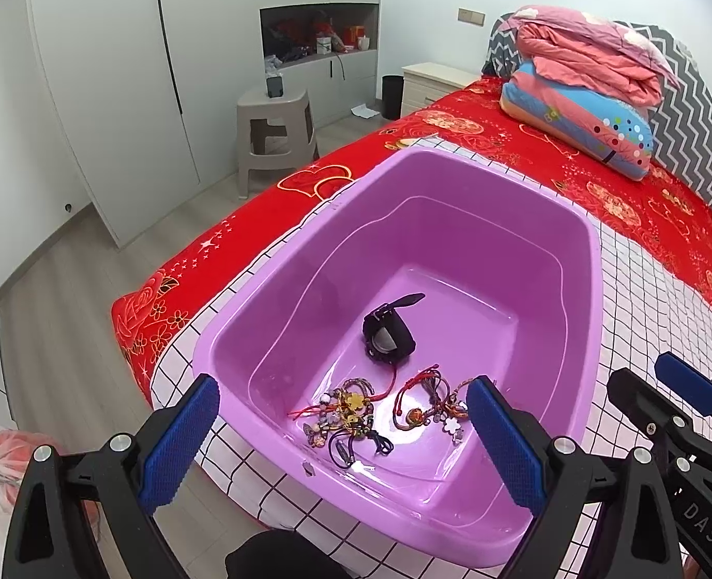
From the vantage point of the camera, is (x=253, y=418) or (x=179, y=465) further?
(x=253, y=418)

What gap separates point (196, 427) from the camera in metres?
0.09

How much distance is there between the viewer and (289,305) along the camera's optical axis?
0.26 m

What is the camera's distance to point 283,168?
1.45m

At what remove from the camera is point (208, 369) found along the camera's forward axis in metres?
0.18

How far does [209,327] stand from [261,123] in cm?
146.6

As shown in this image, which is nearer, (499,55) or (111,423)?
(111,423)

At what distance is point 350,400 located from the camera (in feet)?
1.12

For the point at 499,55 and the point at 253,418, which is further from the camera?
the point at 499,55

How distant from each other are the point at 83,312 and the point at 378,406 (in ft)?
4.39

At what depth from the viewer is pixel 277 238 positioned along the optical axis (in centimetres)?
50.5

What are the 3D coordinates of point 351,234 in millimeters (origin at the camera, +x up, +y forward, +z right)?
(54, 308, -4)

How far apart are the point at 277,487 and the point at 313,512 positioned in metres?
0.05

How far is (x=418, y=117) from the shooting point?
0.87m

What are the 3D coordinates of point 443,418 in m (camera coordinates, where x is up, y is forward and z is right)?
(-0.148, 0.333, 0.101)

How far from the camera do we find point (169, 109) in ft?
3.39

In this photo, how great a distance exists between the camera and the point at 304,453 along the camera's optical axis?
0.496 ft

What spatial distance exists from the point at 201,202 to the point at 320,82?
3.401 ft

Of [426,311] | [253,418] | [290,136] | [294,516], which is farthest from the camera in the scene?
[290,136]

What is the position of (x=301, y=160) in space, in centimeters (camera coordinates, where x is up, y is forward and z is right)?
(56.8, 130.3, -23.6)

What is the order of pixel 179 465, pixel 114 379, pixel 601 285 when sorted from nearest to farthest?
1. pixel 179 465
2. pixel 601 285
3. pixel 114 379

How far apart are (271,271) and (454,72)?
1987 millimetres

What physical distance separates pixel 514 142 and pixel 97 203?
5.302 feet
